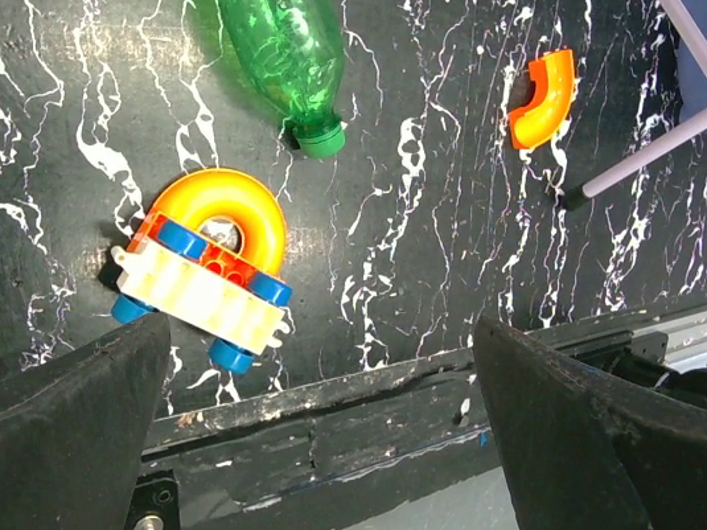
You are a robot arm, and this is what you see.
From the lens, the surface at <378, 131> is about 37.9 cm away.
The actual distance between the surface at <151, 173> and the surface at <623, 426> is close to 28.7 cm.
From the camera, the surface at <379, 42> is more distant than the surface at <151, 173> by 5.8 cm.
The z-distance from the camera to the surface at <60, 45> is 26.4 cm.
Straight-line distance, the surface at <119, 164> to the surface at <549, 395>: 27.0 cm.
By my estimate, the surface at <119, 164> is 29.3 cm from the camera.
Relative to the camera, the surface at <549, 395> is deeper than the surface at <623, 426> by 2.5 cm.
